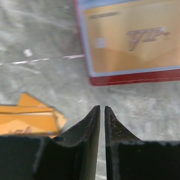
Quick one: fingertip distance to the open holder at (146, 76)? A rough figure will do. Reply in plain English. Distance from the fingertips to the open holder at (146, 76): 50 mm.
